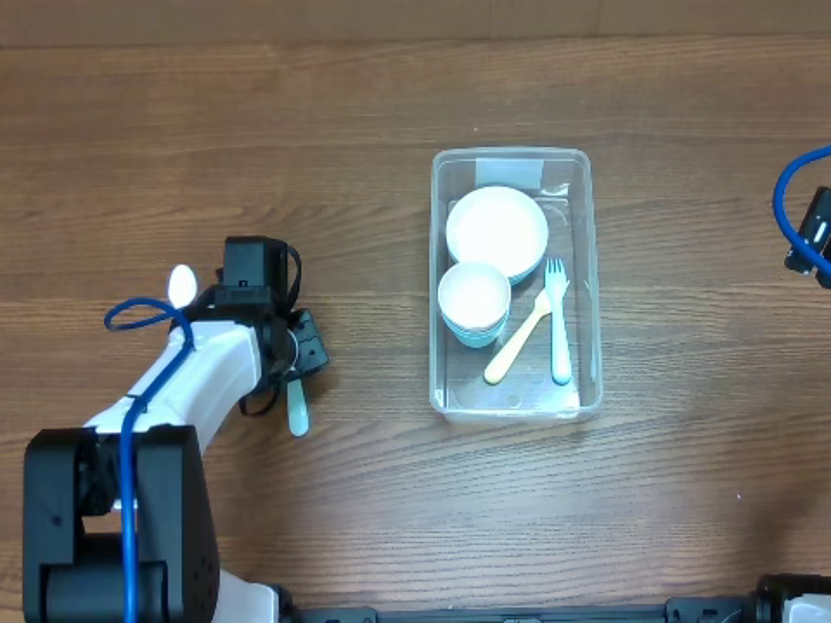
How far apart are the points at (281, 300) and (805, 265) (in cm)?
46.3
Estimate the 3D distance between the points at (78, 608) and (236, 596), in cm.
17.6
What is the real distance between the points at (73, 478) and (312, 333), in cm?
40.2
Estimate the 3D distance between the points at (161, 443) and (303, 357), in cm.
38.5
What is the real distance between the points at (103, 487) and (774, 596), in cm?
55.4
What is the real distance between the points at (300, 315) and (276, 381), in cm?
7.3
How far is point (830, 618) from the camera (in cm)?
63.2
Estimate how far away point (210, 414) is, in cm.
54.7
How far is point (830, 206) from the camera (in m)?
0.595
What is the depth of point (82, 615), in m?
0.440
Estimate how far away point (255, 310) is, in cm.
65.6
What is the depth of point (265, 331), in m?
0.666
